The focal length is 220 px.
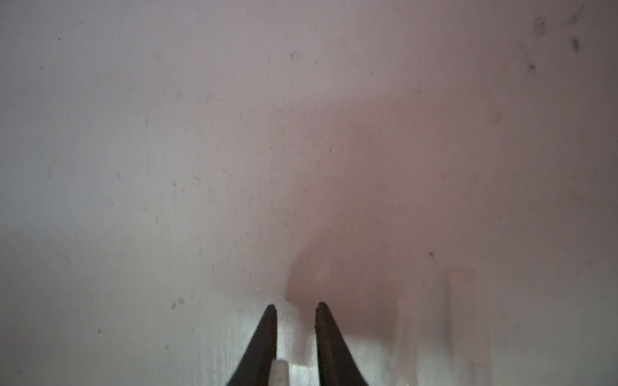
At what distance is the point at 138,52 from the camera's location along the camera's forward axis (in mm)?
122

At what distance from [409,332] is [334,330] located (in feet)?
0.15

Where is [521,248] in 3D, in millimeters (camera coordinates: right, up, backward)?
(94, -22, -91)

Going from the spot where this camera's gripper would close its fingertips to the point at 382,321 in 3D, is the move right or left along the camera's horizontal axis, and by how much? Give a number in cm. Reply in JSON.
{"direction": "right", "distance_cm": 3.9}

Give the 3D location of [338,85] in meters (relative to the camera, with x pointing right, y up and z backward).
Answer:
(0.019, 0.048, -0.103)

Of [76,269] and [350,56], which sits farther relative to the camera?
[76,269]

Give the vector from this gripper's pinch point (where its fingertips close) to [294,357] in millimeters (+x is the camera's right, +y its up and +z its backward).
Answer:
(-2, -27, -14)

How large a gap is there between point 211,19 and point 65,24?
0.10m

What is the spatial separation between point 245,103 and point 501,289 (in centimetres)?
14.2

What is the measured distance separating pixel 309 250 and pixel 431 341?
66 millimetres

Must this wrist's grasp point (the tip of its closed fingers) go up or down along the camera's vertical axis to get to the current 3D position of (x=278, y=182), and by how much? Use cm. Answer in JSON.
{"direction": "up", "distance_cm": 5.5}

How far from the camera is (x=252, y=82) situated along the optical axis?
11.0cm

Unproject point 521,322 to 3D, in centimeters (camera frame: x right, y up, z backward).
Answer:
(9.4, -5.1, -9.1)

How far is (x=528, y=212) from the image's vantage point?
0.297ft

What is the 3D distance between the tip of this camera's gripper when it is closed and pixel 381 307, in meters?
0.04

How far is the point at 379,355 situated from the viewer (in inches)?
4.00

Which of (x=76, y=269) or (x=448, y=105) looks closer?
(x=448, y=105)

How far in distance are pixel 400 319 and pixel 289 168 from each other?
84 mm

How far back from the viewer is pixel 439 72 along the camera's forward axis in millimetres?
96

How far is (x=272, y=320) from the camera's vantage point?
85 millimetres

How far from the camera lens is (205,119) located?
0.12m

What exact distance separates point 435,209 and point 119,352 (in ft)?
0.61

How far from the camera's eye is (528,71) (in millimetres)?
90

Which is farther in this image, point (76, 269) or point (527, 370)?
point (76, 269)

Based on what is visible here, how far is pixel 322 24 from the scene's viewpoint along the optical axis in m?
0.10
